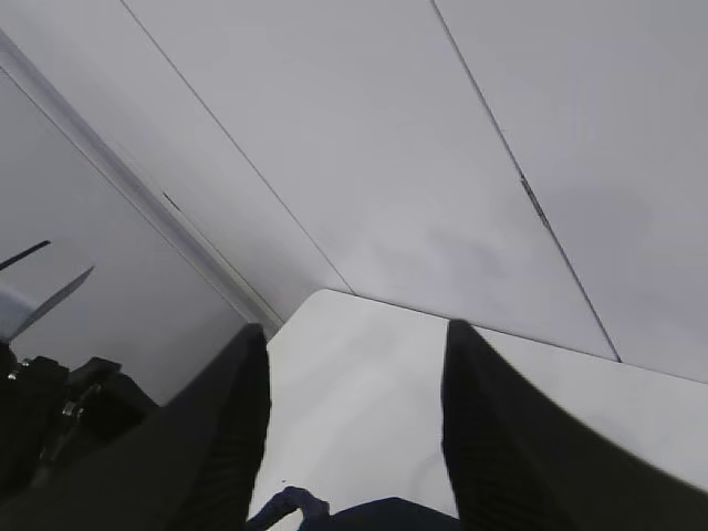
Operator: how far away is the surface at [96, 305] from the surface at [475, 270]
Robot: About 779 mm
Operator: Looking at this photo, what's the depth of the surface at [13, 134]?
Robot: About 912 mm
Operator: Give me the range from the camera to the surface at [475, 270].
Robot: About 514 mm
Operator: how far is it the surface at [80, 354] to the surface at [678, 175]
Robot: About 1015 mm
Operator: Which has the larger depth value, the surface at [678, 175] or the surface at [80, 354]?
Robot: The surface at [80, 354]
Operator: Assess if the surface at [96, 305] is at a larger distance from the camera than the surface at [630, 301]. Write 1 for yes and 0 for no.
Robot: 1
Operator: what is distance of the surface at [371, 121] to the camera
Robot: About 439 mm
